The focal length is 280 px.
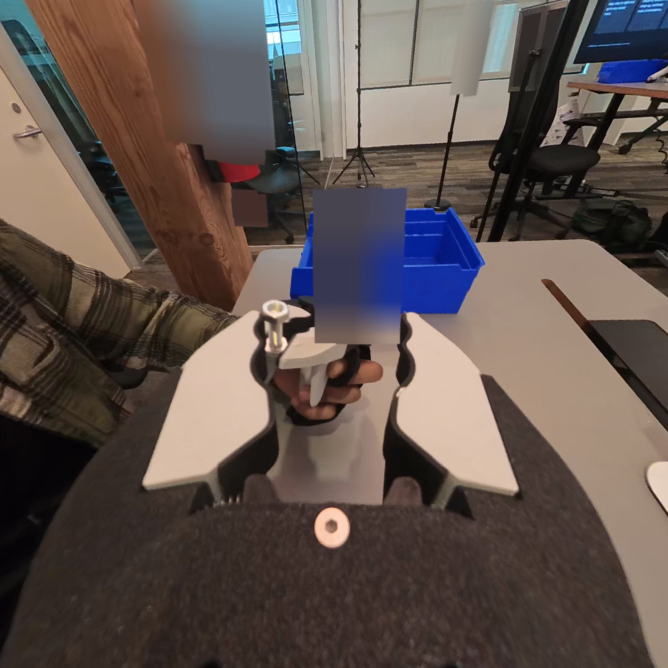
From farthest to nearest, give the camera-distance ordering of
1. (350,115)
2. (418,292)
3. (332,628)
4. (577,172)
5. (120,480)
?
(350,115) → (577,172) → (418,292) → (120,480) → (332,628)

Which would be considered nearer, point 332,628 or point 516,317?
point 332,628

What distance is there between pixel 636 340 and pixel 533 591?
560mm

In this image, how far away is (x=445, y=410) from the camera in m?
0.077

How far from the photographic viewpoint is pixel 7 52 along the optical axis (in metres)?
1.350

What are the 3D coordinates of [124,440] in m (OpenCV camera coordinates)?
(-0.050, 0.026, 0.067)

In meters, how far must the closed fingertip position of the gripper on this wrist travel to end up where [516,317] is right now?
0.441

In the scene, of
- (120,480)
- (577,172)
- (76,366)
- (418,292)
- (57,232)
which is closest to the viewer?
(120,480)

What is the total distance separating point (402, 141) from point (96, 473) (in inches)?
210.79

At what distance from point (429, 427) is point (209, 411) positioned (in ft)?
0.191

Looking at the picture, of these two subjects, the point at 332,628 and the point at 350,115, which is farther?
the point at 350,115

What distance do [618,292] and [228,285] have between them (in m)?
0.852

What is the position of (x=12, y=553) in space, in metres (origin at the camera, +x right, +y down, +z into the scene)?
(-0.297, 0.202, 0.259)

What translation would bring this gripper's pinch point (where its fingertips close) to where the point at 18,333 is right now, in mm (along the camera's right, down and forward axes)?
(-311, 9, 133)

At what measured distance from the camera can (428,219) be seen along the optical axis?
1.846ft

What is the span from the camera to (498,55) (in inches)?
145.27

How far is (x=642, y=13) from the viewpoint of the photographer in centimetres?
253.0

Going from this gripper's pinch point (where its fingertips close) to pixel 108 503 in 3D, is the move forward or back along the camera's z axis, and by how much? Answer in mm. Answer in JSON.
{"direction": "back", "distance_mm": 88}

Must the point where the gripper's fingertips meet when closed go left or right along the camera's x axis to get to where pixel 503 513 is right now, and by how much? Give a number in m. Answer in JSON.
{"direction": "right", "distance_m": 0.033}

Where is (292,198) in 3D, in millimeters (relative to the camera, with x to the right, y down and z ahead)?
(-384, -1250, 2592)

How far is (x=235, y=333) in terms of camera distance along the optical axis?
0.107 meters

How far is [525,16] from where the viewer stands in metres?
1.318

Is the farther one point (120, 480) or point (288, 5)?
point (288, 5)

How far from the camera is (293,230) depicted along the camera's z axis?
2.430 m

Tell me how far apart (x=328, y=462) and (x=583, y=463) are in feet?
0.897

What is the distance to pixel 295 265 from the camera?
625 millimetres

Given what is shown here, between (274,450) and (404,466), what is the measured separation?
34 millimetres
